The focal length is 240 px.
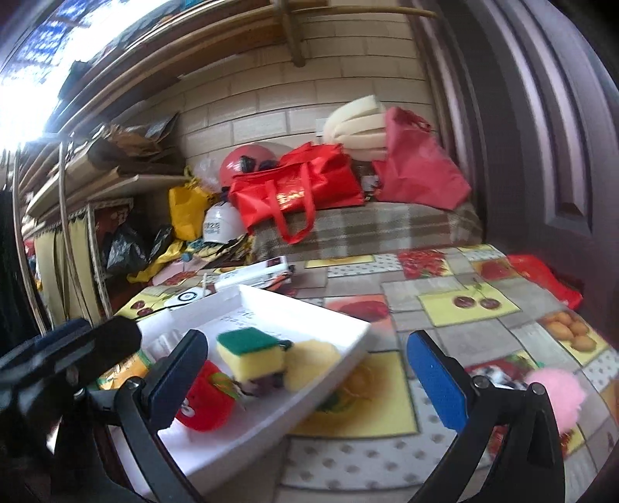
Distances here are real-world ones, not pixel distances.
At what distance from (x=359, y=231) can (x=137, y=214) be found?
1012 mm

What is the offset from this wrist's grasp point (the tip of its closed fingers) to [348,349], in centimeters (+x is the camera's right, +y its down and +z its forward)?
(3.7, 4.5, 8.0)

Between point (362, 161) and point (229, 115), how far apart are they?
0.684m

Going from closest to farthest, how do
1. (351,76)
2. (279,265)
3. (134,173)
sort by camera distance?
(279,265) < (134,173) < (351,76)

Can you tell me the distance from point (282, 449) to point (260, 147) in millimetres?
920

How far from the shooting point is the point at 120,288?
35.13 inches

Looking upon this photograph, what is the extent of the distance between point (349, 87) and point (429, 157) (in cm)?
57.5

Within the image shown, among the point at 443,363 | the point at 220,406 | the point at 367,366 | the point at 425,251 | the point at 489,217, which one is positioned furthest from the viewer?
the point at 489,217

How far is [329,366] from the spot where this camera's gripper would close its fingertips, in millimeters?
99

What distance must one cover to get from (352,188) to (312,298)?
1.377 feet

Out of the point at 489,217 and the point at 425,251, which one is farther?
the point at 489,217

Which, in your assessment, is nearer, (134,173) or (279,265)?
(279,265)

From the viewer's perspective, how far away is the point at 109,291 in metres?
0.818

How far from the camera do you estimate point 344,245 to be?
27.90 inches

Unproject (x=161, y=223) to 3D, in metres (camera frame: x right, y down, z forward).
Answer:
(-0.748, -0.196, 1.047)

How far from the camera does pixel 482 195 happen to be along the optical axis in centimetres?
59.8

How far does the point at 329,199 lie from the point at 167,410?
67.1 centimetres

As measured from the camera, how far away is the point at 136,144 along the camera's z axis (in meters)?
0.707

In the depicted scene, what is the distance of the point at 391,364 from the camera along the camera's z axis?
23.1 cm

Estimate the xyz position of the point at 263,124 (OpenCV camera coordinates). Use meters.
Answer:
(-0.201, -0.626, 0.949)

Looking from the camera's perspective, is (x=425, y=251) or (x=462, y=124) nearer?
(x=425, y=251)

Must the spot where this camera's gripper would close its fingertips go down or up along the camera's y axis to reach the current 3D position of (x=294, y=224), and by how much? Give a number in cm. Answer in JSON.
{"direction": "up", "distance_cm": 14.5}

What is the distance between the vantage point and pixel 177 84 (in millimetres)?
907

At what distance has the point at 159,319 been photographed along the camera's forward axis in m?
0.230

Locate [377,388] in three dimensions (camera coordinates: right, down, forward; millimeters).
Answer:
(68, 123, 201)

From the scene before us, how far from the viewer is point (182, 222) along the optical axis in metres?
0.845

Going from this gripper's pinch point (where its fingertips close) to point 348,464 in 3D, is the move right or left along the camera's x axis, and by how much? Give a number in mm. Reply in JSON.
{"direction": "right", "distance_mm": 29}
